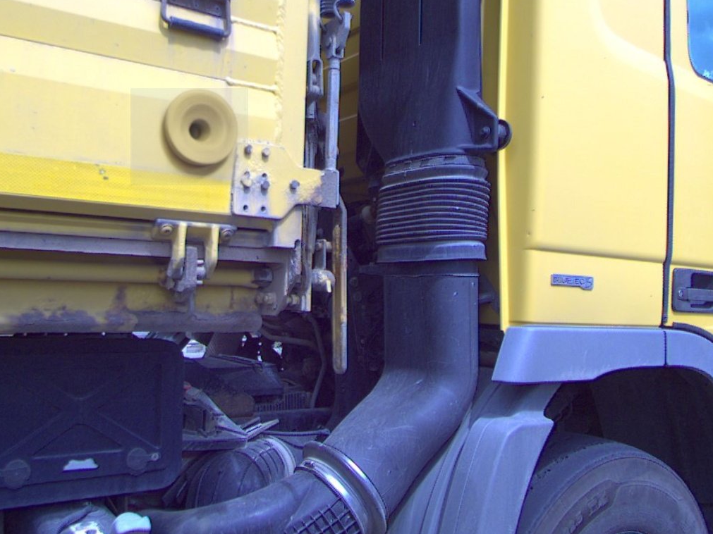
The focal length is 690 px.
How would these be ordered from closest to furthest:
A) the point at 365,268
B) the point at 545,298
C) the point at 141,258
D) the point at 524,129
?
the point at 141,258 → the point at 545,298 → the point at 524,129 → the point at 365,268

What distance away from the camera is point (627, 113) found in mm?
1738

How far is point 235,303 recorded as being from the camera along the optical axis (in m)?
2.91

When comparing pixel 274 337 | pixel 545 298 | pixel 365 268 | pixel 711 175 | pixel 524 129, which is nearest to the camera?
pixel 545 298

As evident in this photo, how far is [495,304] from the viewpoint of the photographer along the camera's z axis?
1659 mm

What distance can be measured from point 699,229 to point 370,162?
0.96 meters

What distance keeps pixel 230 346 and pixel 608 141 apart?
2.01 meters

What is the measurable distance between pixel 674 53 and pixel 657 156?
1.00 feet

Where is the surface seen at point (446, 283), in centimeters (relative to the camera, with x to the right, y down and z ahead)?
(20, 4, 163)

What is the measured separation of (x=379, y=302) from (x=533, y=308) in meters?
0.37

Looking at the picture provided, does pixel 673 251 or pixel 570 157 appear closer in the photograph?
pixel 570 157

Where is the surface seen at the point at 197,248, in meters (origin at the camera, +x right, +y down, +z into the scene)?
(-0.28, -0.03, 1.19)

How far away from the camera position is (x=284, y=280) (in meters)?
2.67

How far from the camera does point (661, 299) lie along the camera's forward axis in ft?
6.52

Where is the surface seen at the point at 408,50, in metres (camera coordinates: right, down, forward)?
(0.13, -0.52, 1.79)

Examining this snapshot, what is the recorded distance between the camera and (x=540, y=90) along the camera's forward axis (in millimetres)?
1687

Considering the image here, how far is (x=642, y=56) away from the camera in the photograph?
1.86 metres

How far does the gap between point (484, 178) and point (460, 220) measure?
0.13 meters

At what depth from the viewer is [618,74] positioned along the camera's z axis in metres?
1.70

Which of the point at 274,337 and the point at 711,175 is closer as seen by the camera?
the point at 711,175

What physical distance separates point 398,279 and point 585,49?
2.12 feet

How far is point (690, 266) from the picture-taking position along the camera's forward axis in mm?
2089
